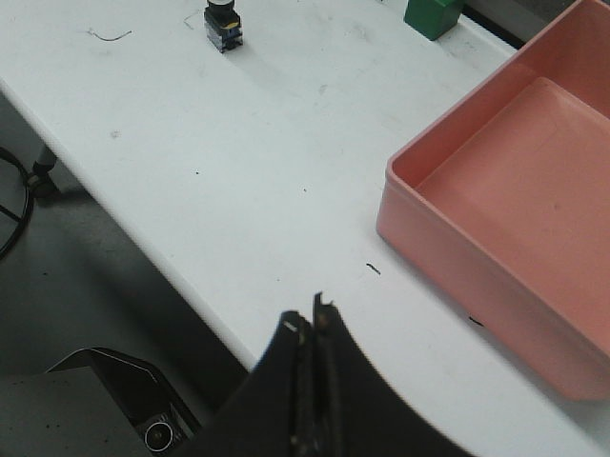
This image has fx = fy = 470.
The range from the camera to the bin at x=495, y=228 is 44.9 cm.
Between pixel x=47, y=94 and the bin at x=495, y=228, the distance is 47.0 cm.
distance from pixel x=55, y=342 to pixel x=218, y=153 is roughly 90.9 cm
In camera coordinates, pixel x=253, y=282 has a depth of 41.2 cm.
